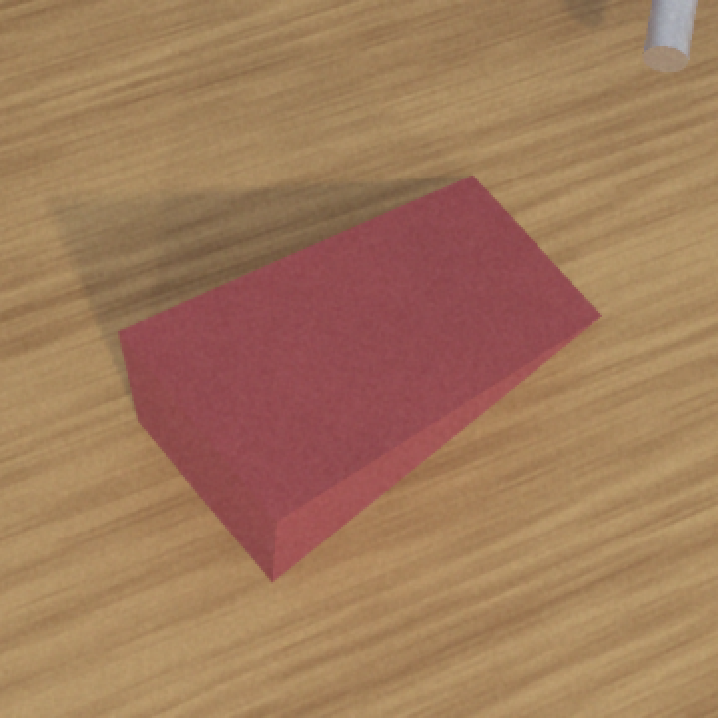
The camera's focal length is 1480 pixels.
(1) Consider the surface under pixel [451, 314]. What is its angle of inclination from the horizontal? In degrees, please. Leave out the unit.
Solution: 29
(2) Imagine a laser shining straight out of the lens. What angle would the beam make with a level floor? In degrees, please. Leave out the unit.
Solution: 69
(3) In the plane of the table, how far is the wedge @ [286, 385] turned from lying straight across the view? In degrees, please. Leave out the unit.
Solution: 40
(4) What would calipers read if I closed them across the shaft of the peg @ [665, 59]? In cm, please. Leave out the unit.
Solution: 1.0
